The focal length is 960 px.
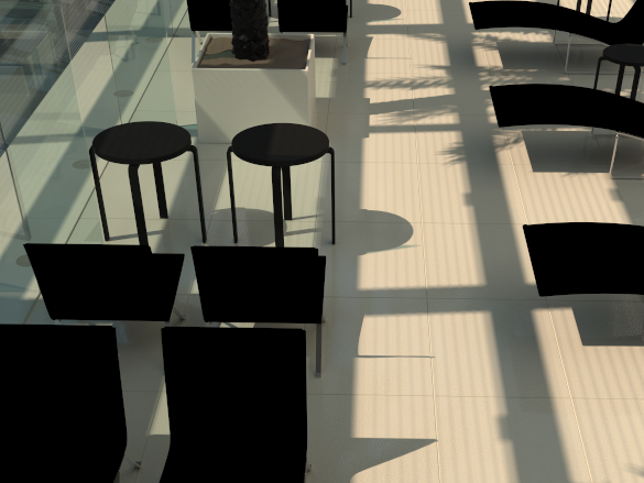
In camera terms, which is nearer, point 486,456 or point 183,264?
point 486,456

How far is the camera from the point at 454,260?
7.17 meters

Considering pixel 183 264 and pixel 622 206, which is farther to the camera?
pixel 622 206

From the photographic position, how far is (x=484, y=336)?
6266 mm

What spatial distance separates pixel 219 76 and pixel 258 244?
2.04 metres

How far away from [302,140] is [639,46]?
4259mm

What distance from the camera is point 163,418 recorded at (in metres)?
5.53

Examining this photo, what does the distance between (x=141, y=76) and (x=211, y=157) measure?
3.18 ft

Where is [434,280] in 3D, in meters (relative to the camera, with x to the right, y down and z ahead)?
(0.80, 0.27, 6.92)

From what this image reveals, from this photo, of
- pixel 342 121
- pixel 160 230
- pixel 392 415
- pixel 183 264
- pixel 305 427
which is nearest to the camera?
pixel 305 427

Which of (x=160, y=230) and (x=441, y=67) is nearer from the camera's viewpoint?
(x=160, y=230)

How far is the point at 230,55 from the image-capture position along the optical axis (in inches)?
363

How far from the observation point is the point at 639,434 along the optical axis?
17.5ft

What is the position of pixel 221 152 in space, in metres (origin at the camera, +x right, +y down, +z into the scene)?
(-0.88, -0.75, 8.95)

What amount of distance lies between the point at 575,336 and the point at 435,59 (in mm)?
5465

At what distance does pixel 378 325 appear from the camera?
6.40 m

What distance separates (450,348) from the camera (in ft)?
20.2

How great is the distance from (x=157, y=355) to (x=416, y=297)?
1821mm

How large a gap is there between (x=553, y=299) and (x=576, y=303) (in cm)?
16

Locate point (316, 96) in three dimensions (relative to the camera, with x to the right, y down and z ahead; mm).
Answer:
(-46, -1384, 10156)

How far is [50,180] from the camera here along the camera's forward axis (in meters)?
6.45

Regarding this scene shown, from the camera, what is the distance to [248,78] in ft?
29.0

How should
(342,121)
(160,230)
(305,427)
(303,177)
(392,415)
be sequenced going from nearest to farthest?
(305,427) → (392,415) → (160,230) → (303,177) → (342,121)
